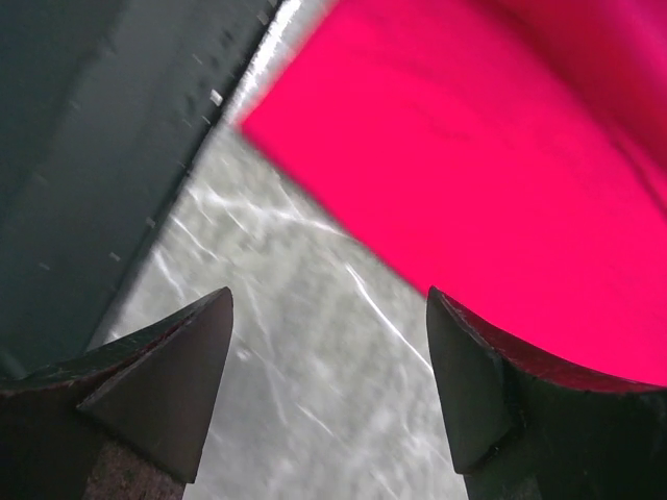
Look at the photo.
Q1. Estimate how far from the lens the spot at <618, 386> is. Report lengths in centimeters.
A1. 6.3 centimeters

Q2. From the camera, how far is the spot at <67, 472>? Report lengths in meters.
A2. 0.065 meters

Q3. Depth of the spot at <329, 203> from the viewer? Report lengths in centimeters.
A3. 24.5 centimeters

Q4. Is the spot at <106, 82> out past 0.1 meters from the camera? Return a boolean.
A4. True

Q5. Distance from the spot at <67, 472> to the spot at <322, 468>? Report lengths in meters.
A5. 0.229 meters

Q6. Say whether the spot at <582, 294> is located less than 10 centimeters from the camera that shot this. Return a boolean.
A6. False

